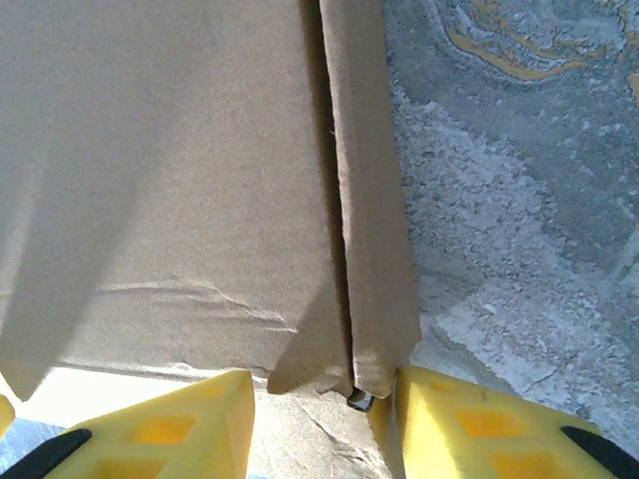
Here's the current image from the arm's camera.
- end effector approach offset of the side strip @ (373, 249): 1.1 centimetres
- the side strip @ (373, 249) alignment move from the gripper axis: Right by 1.1 centimetres and up by 3.2 centimetres
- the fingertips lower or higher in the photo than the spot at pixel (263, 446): Higher
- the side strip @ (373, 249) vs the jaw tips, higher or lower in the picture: Higher
